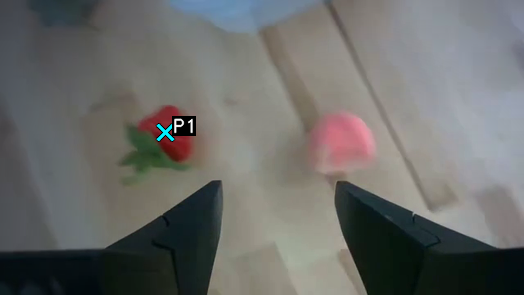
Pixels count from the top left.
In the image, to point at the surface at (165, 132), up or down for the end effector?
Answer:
Up.
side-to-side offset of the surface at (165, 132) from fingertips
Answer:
Left: 0.062 m.
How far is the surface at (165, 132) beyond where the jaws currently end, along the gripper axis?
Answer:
0.041 m.
